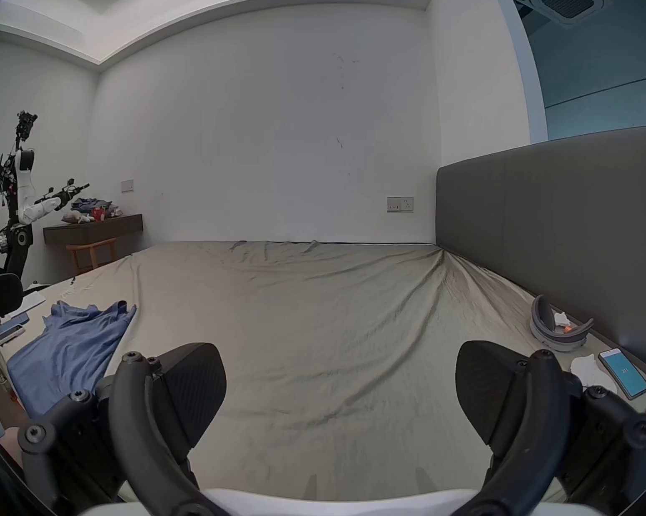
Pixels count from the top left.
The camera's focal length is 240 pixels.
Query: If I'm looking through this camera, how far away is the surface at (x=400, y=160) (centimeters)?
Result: 135 centimetres
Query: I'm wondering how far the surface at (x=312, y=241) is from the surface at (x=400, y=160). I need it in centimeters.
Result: 76 centimetres
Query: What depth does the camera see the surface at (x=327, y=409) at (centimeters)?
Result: 32 centimetres
